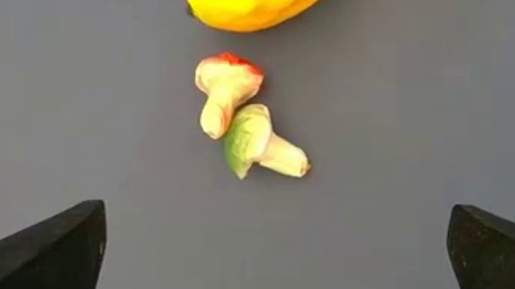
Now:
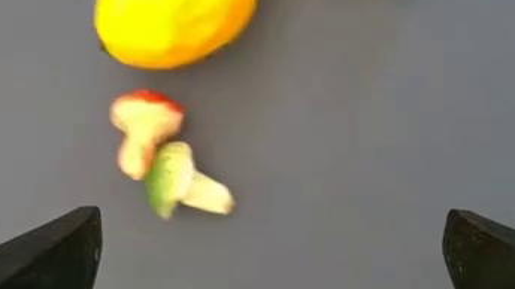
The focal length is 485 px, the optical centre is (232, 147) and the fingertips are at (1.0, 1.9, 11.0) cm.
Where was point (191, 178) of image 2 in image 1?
[268, 140]
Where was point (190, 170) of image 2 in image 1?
[267, 132]
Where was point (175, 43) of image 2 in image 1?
[258, 6]
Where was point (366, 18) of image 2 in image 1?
out of view
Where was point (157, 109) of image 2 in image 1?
[238, 71]
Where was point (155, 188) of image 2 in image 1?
[233, 148]
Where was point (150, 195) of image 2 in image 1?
[227, 155]
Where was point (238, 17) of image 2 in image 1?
out of view
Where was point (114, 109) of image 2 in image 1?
[197, 71]
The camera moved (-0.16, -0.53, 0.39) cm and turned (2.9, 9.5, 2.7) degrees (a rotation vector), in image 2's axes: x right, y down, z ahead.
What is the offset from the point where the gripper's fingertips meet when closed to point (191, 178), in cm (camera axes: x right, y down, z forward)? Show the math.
Same point in image 1: (268, 140)
Lens distortion: small
With the camera's turn undone = (268, 140) rotated by (-2.9, -9.5, -2.7) degrees = (188, 165)
Disparity in y = 165 - 178 = -13 px
Pixels from centre = 165 - 147 = 18 px
Depth = (focal length × move down - pixels from centre × move ahead) / disparity = (485 × (-0.53) - 18 × 0.39) / (-13) = (-257.05 - 7.02) / (-13) = -264.07 / (-13) = 20.3 cm
Right of the camera = (x - centre x) × depth / focal length = (191 - 232) × 20.3 / 485 = -1.7 cm
Down from the camera = (y - centre y) × depth / focal length = (178 - 147) × 20.3 / 485 = 1.3 cm
Offset = (right, down, depth) - fingertips = (-1.7, 1.3, 20.3) - (1.0, 1.9, 11.0) = (-2.7, -0.6, 9.3) cm
Between the fingers? no
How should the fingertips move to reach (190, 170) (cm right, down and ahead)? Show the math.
Same point in image 1: (267, 132)
Lens distortion: small
With the camera's turn undone = (267, 132) rotated by (-2.9, -9.5, -2.7) degrees = (186, 157)
Disparity in y = 157 - 170 = -13 px
Pixels from centre = 157 - 147 = 10 px
Depth = (focal length × move down - pixels from centre × move ahead) / disparity = (485 × (-0.53) - 10 × 0.39) / (-13) = (-257.05 - 3.9) / (-13) = -260.95 / (-13) = 20.1 cm
Right of the camera = (x - centre x) × depth / focal length = (190 - 232) × 20.1 / 485 = -1.7 cm
Down from the camera = (y - centre y) × depth / focal length = (170 - 147) × 20.1 / 485 = 1.0 cm
Offset = (right, down, depth) - fingertips = (-1.7, 1.0, 20.1) - (1.0, 1.9, 11.0) = (-2.7, -0.9, 9.1) cm
Between the fingers? no
